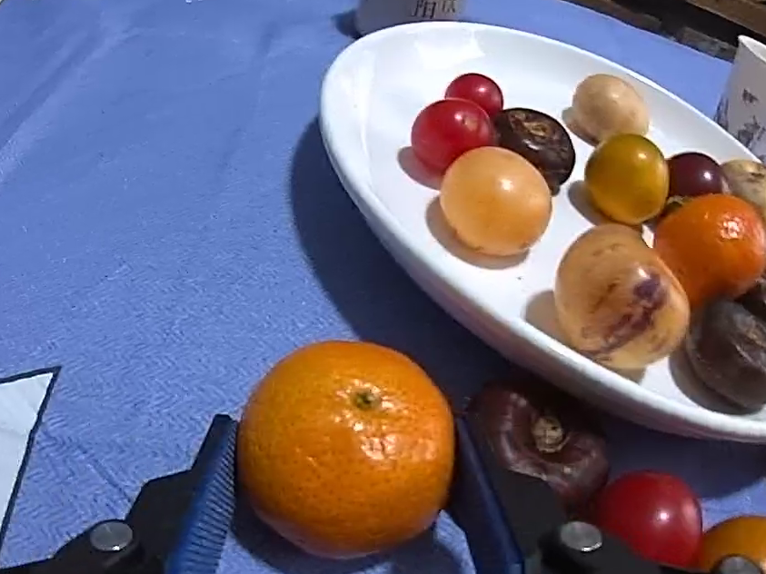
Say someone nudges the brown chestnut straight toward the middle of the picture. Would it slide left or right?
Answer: left
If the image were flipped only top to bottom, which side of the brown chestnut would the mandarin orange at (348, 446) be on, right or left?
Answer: left
